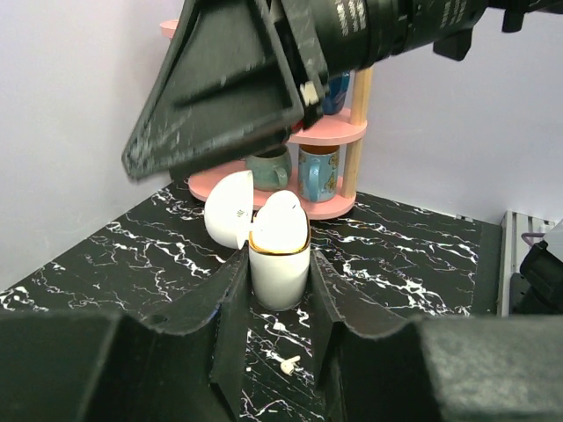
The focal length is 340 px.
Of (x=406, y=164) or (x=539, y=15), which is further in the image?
(x=406, y=164)

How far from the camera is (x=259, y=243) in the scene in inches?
4.65

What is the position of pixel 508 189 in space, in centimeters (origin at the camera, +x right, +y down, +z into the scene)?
(49.3, -5.4, 74.0)

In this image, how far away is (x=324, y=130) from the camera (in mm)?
641

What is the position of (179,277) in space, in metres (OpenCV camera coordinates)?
(-0.184, 0.112, 0.606)

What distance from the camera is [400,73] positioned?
713mm

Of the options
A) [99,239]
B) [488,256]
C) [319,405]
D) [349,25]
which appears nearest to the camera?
[319,405]

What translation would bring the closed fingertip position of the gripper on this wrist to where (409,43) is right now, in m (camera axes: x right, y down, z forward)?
(0.073, -0.115, 0.042)

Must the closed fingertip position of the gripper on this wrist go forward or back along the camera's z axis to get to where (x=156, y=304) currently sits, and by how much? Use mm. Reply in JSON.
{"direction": "forward", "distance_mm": 408}

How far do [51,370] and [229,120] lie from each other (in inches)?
5.00

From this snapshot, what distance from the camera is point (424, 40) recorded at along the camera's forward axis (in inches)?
7.62

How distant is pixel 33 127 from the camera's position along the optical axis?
551mm

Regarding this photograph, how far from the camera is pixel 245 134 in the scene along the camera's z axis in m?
0.141

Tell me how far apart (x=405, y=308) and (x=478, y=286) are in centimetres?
15.0

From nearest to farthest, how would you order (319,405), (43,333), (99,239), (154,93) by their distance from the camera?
(43,333) < (319,405) < (154,93) < (99,239)

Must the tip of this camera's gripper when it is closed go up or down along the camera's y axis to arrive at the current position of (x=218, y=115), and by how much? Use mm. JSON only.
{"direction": "up", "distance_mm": 61}

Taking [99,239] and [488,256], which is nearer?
[488,256]

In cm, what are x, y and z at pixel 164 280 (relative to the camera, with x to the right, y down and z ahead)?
(-20.7, 11.7, 60.0)

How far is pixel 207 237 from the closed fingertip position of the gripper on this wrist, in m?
0.567

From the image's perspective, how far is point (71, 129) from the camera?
607mm

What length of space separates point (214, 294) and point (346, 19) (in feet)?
0.489

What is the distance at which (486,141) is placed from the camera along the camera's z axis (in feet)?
2.327

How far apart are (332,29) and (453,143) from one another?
2.202 feet

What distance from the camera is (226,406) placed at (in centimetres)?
7.3

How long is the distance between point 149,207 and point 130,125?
0.185 m

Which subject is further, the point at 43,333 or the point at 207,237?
the point at 207,237

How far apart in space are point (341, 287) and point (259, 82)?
93 millimetres
